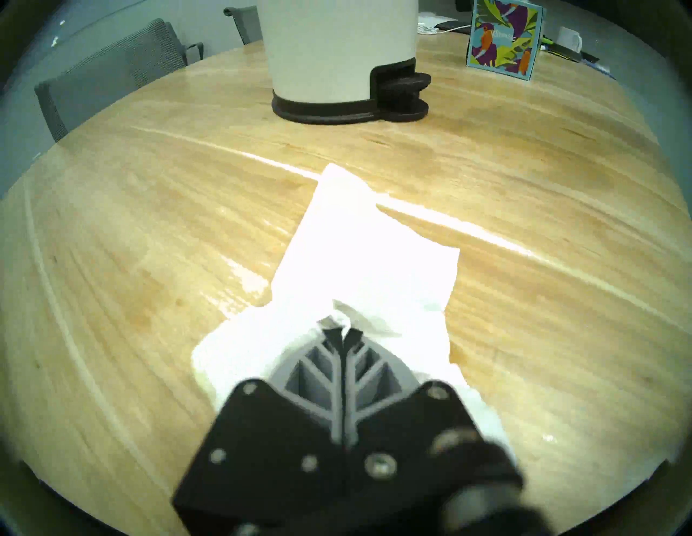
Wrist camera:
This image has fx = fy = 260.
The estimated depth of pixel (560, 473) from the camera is 7.7 centimeters.
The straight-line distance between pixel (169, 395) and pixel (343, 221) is 13.4 centimeters.
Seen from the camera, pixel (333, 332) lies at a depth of 10.6 centimeters.
